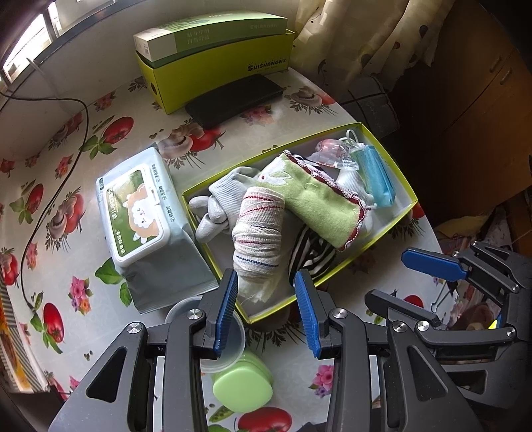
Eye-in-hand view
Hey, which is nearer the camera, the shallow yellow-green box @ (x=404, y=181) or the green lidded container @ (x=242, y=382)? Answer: The green lidded container, it seems.
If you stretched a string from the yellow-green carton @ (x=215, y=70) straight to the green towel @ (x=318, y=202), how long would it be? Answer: approx 27.9 cm
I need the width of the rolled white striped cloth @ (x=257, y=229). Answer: About 4.0 cm, judging by the image.
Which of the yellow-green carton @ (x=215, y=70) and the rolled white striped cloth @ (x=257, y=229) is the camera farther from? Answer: The yellow-green carton is further.
